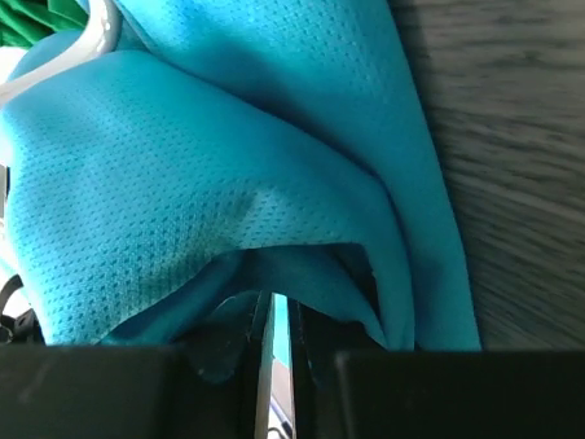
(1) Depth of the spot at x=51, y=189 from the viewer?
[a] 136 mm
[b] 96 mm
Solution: [b] 96 mm
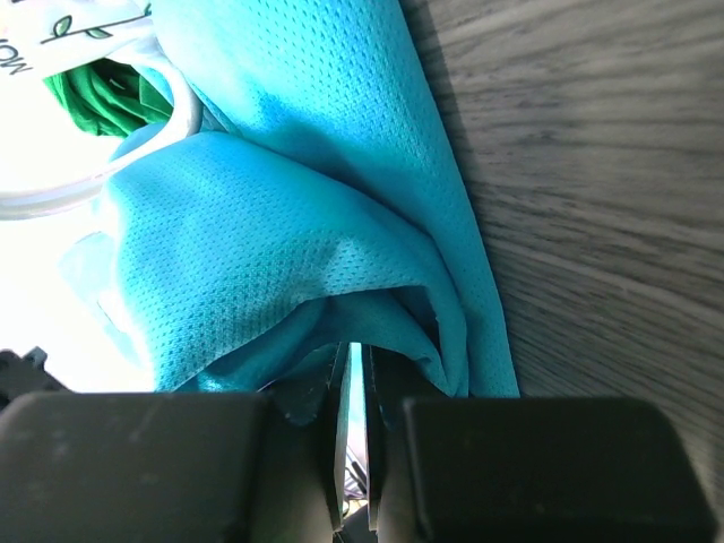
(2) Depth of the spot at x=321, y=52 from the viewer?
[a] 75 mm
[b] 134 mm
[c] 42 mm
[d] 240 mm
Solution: [a] 75 mm
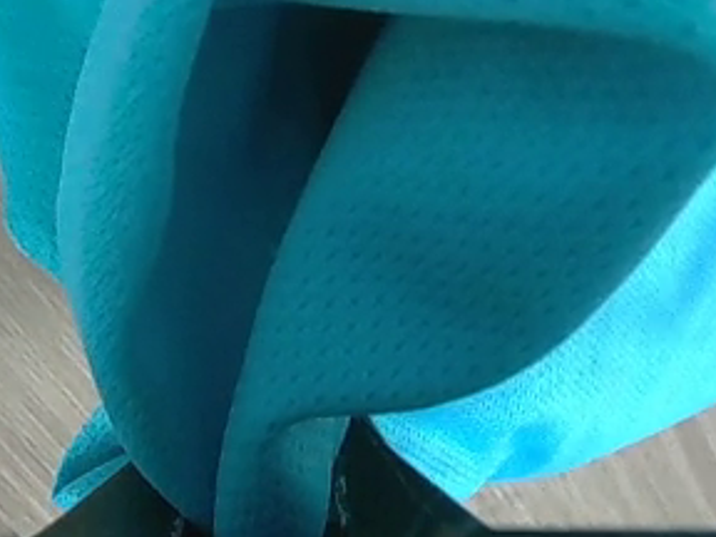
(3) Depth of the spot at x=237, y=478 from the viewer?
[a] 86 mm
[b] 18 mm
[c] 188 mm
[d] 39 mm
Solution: [a] 86 mm
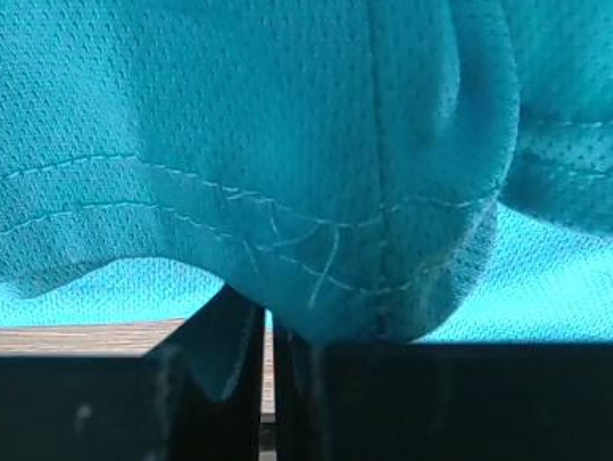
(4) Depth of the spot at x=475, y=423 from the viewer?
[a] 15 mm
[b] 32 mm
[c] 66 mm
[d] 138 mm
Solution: [b] 32 mm
